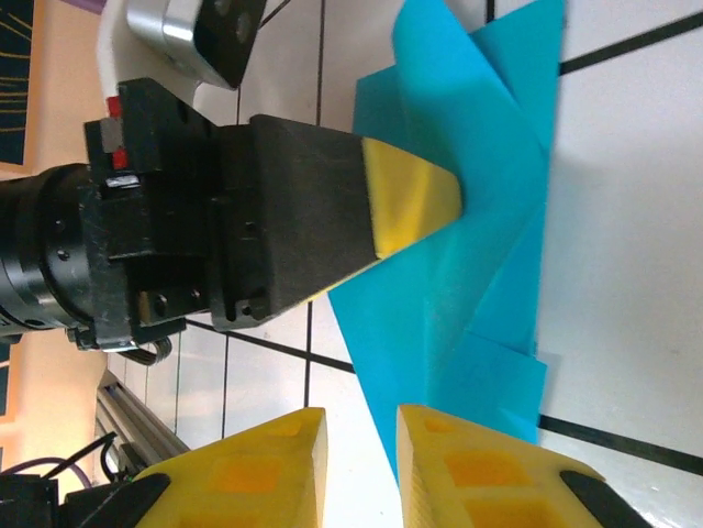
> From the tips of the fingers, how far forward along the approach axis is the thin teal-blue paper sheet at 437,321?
5.7 centimetres
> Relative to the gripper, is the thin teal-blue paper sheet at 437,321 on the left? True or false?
false
